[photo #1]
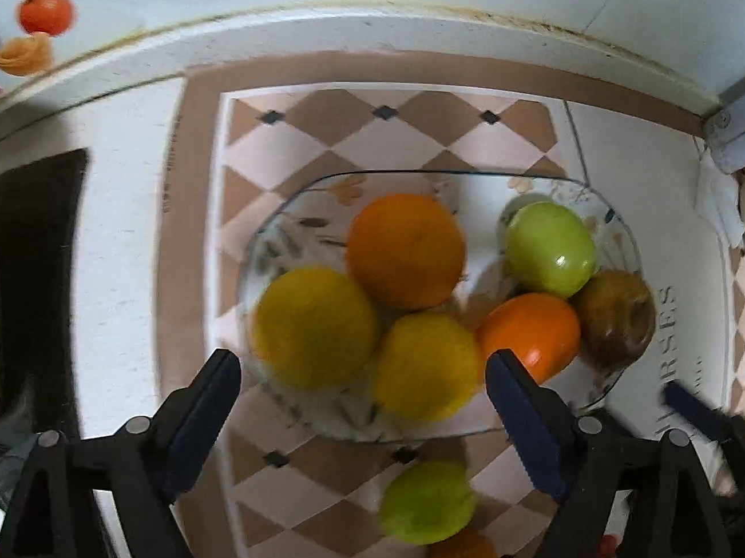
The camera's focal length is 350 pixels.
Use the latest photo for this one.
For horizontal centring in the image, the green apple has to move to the left.
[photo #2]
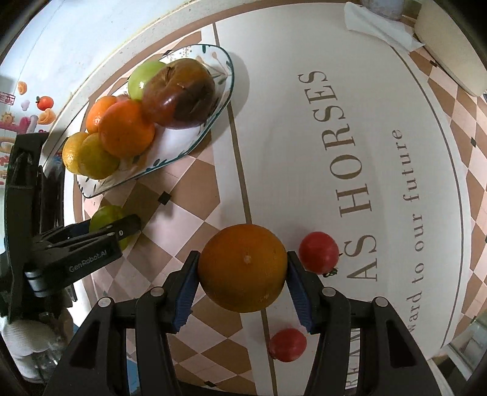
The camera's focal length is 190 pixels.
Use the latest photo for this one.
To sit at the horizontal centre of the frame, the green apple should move right.
